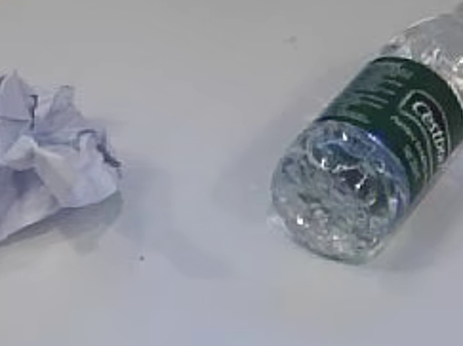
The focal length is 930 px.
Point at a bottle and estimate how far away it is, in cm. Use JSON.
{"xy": [368, 158], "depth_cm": 39.6}
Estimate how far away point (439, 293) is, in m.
0.42
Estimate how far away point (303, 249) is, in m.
0.44
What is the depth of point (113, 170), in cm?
47.2
